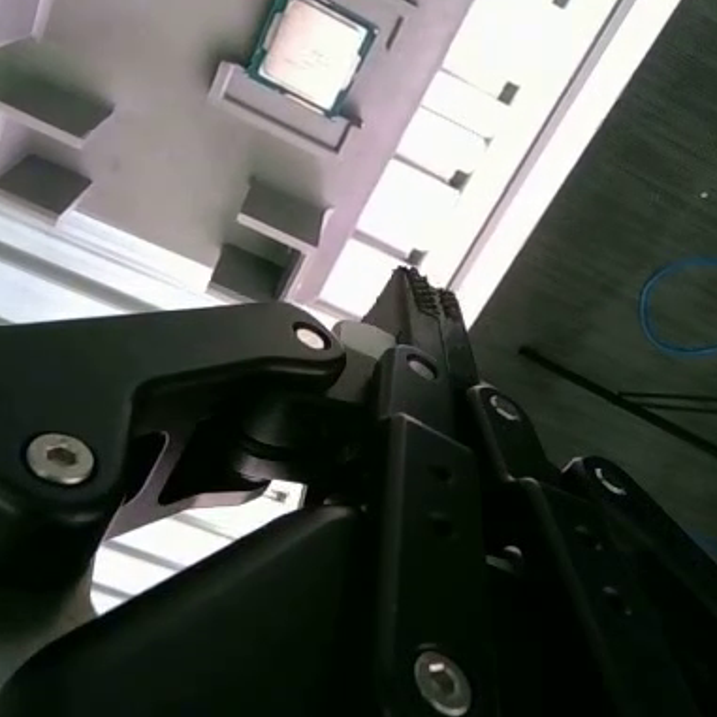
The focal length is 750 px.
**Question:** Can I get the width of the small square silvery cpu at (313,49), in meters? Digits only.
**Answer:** 0.036

